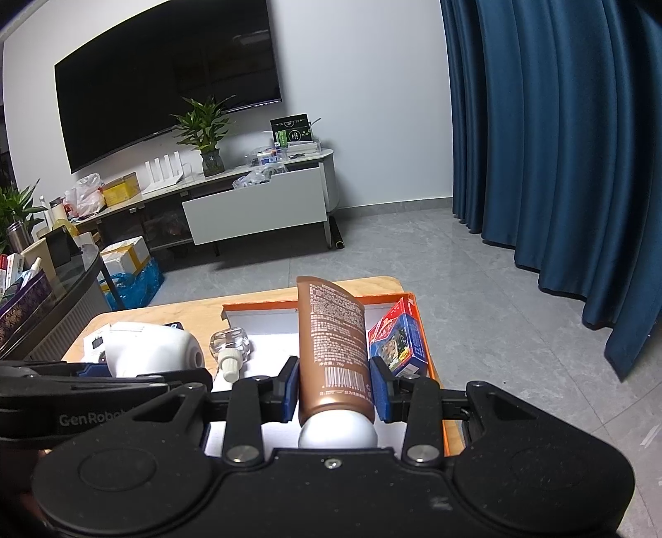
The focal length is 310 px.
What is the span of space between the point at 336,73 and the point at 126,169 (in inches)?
51.29

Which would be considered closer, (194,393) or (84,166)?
(194,393)

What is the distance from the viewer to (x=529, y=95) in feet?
2.498

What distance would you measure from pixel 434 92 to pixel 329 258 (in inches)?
42.42

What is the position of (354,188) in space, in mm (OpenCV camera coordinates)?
(119, -583, 1673)

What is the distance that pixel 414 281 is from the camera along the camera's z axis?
45.21 inches

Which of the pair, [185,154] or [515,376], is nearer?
[515,376]

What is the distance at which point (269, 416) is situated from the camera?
9.6 cm

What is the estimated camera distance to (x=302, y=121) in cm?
134.6

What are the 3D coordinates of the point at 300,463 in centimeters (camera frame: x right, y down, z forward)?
(-0.7, 3.4, 5.4)

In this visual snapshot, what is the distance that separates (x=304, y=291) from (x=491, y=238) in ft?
4.526

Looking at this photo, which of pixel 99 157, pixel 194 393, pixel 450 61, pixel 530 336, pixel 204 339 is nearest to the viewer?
pixel 194 393

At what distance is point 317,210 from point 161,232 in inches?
32.30

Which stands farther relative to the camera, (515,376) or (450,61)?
(450,61)

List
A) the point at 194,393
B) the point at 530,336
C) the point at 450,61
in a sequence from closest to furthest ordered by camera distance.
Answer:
the point at 194,393
the point at 530,336
the point at 450,61

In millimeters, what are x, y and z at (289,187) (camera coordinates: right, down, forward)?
(-176, -418, 1178)

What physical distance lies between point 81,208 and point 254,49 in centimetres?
121.5

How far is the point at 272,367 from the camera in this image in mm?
327

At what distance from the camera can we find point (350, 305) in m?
0.162

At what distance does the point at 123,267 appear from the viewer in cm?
111.0

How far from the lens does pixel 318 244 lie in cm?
151.0

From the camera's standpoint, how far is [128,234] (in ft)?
4.298

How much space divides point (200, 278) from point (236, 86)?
98.5 centimetres
